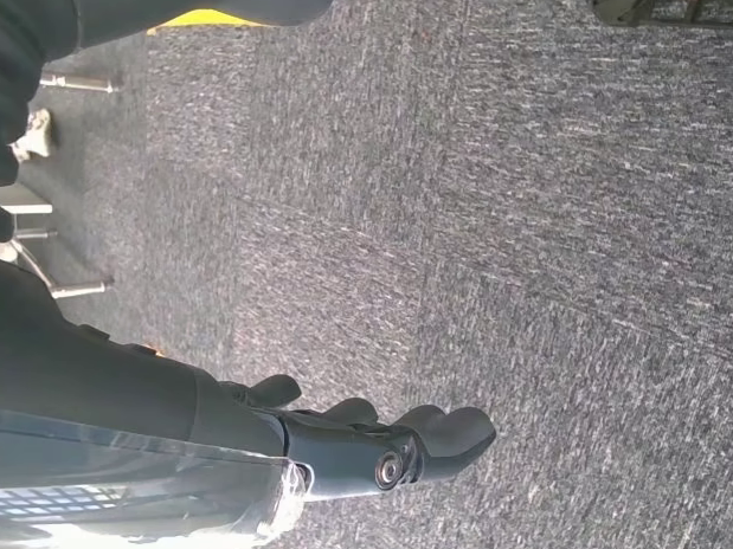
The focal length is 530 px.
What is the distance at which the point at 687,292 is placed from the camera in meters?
0.532

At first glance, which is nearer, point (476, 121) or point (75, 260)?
point (476, 121)

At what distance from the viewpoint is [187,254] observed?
1266 millimetres

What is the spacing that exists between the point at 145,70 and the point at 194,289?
0.597 m

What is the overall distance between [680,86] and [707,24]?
57 mm

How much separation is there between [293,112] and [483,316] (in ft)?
1.669

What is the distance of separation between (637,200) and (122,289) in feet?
4.769

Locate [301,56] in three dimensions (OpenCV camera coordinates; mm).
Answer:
(-113, -379, 912)

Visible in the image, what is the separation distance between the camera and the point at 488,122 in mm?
671

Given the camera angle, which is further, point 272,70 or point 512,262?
point 272,70

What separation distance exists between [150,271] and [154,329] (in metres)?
0.160

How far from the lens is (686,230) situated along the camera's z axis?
527mm

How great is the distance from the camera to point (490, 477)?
71.1 cm

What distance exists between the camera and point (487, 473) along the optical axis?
71.4 cm

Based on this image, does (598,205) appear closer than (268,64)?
Yes

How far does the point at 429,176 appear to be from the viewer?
2.440 ft

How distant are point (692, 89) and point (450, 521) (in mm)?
622

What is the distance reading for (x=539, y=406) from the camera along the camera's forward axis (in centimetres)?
65.2

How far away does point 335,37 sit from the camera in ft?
2.785

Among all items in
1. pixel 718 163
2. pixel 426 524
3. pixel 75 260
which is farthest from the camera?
pixel 75 260

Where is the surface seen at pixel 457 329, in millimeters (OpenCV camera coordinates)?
(125, 75, 730)

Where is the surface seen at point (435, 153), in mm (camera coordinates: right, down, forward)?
(95, -167, 731)

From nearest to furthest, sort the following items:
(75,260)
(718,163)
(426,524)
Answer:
(718,163) → (426,524) → (75,260)
